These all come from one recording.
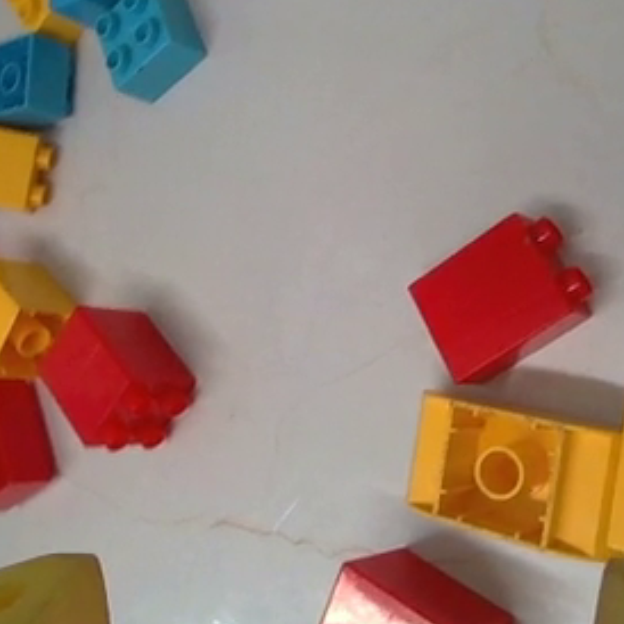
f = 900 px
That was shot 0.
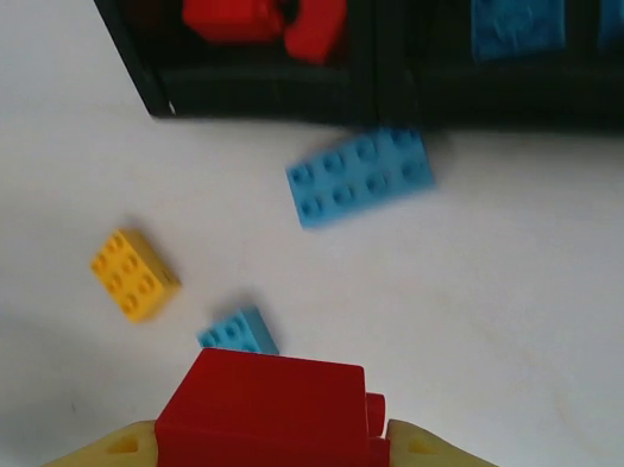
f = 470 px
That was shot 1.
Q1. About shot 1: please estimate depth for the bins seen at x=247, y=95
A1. 21.6cm.

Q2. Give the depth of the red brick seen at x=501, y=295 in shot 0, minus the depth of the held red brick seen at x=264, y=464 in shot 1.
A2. 15.6cm.

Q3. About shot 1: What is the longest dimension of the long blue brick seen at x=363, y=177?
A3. 6.3cm.

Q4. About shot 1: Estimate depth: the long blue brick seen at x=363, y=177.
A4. 21.4cm.

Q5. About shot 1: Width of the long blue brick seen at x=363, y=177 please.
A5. 3.3cm.

